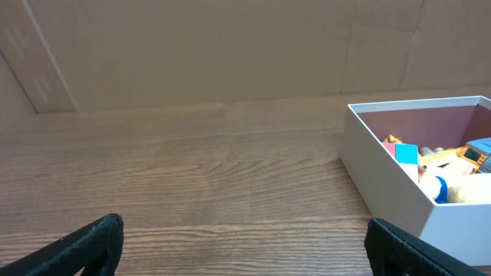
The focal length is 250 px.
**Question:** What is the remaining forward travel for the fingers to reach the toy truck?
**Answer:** 18.4 centimetres or so.

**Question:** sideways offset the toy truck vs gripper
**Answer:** Around 27.0 centimetres right.

